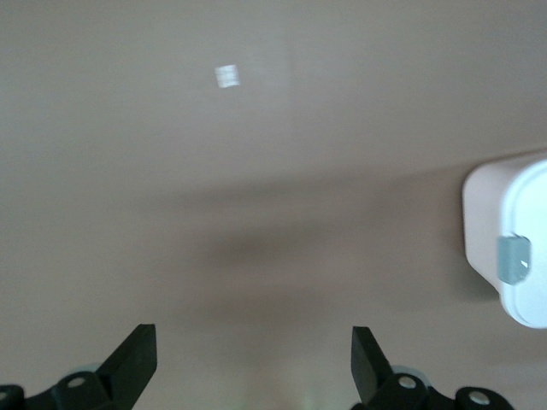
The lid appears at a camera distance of 16.2 in.
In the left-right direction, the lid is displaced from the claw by 12.6 in to the right.
